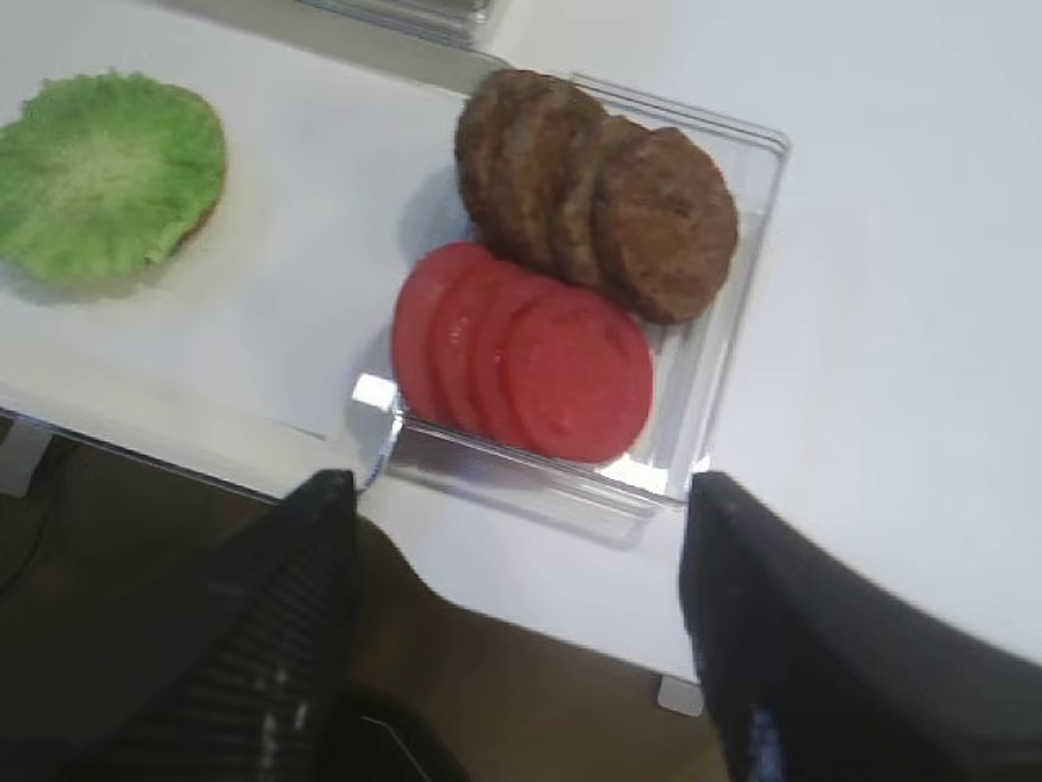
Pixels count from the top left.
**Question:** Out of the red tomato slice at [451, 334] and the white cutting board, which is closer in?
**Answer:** red tomato slice

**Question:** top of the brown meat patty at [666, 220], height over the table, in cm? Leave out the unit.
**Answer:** 6.3

